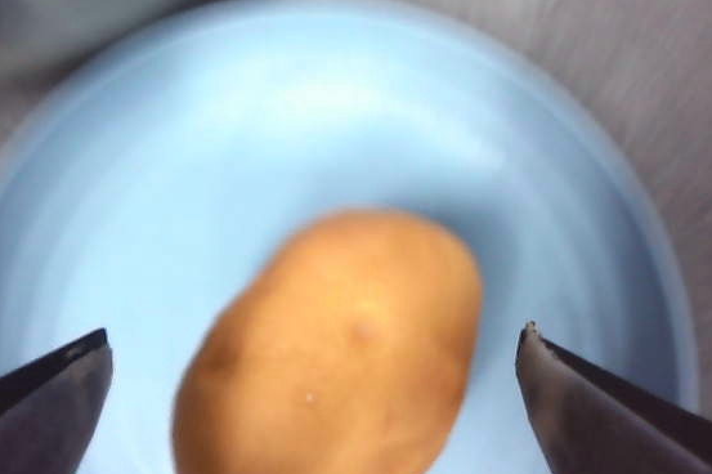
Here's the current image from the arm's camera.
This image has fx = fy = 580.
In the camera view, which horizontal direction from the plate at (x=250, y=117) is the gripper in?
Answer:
Right.
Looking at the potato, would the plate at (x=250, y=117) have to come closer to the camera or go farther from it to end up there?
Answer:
Closer.
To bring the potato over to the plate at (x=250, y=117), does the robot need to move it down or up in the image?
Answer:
Up.
